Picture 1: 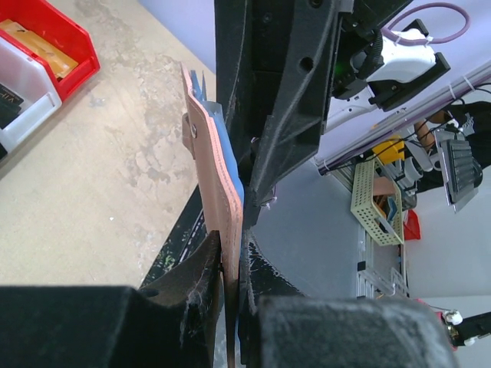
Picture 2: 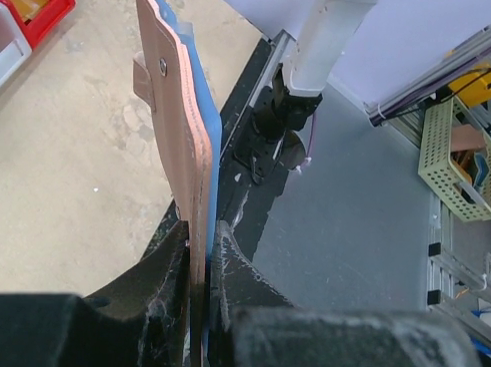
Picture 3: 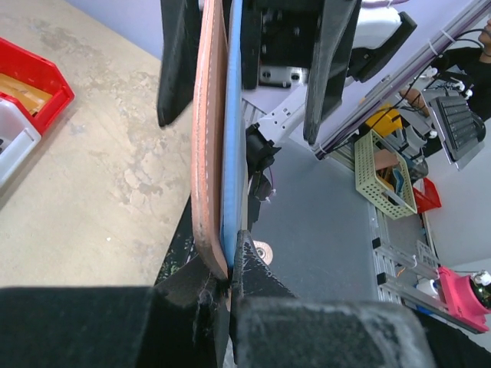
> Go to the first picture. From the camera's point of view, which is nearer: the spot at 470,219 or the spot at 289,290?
The spot at 289,290 is nearer the lens.
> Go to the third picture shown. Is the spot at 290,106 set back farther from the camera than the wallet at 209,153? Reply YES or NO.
YES.
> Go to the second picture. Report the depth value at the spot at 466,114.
1.11 meters or so.
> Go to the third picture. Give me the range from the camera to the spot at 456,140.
It's about 0.66 meters away.
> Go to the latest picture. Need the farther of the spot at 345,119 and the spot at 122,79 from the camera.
It's the spot at 345,119.
